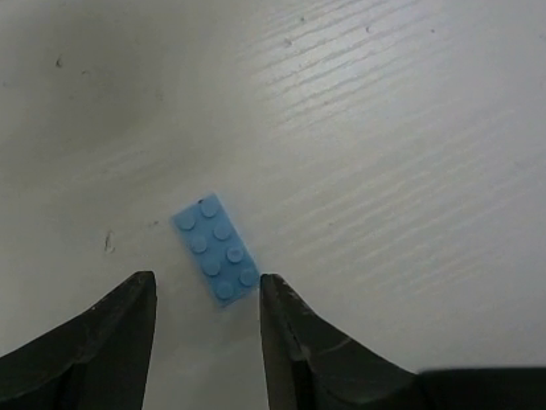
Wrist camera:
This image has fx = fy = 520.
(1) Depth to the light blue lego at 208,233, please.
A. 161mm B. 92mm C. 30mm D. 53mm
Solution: A
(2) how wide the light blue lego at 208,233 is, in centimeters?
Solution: 1.6cm.
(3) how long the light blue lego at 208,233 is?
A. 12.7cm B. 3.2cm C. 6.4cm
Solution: B
